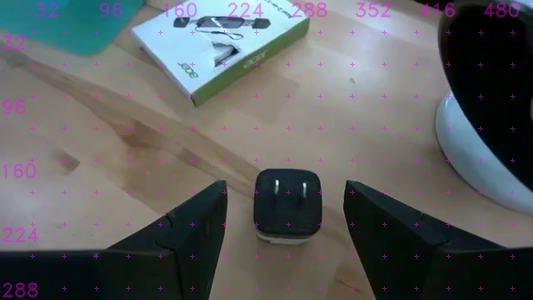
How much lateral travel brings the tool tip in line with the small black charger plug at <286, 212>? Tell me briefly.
Looks like 0.1 cm to the left.

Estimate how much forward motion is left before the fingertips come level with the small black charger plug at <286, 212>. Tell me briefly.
0.8 cm from the fingertips.

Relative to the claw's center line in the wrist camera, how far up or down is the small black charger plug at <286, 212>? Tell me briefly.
1.3 cm down in the wrist view.

